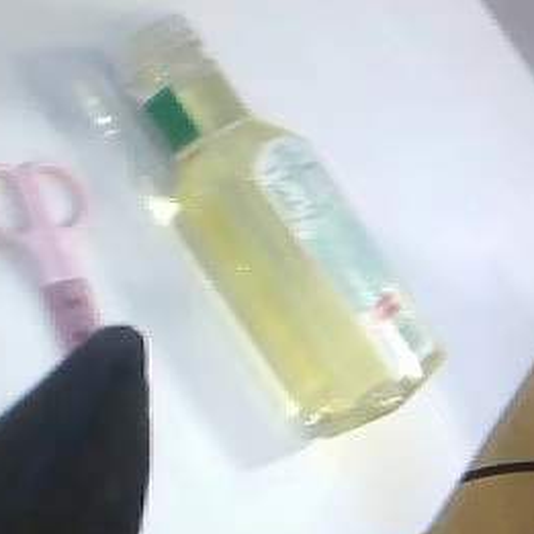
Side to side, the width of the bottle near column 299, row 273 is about 7.1 centimetres.
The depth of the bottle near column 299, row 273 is 43.3 centimetres.
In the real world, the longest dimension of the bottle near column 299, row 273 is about 20.0 centimetres.
